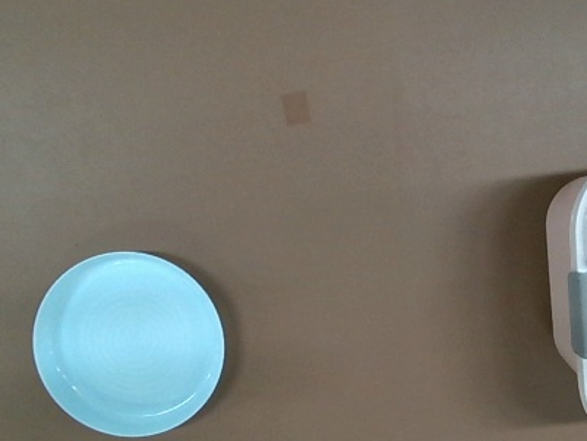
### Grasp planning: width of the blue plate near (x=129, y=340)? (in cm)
19 cm

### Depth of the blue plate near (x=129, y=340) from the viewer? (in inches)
22 in

